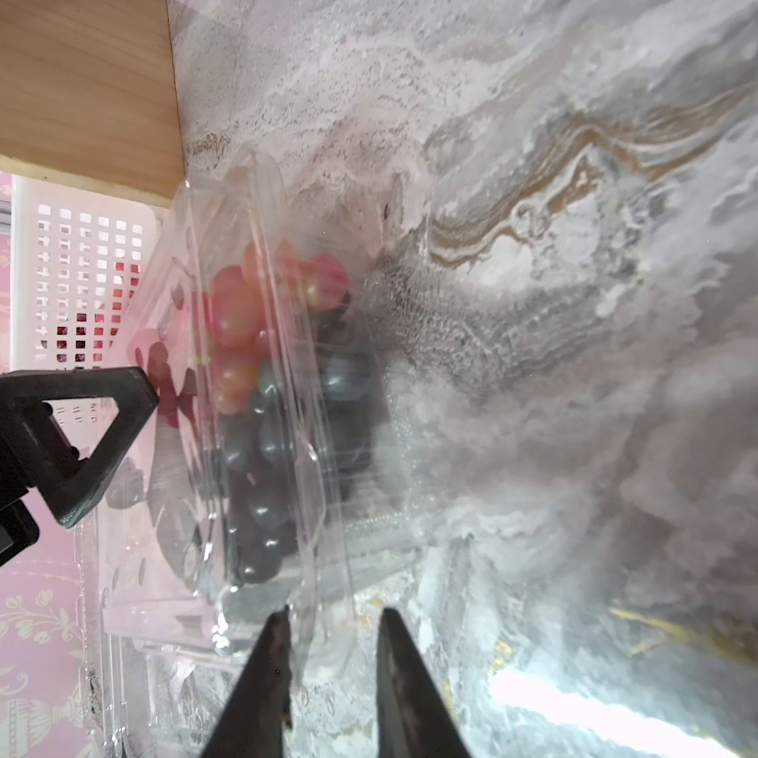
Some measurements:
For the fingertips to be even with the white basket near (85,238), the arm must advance 11.5 in.
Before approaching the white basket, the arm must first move 7.6 in left and 1.2 in up.
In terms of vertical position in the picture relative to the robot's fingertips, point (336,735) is further down.
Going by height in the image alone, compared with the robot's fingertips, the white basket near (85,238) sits higher.
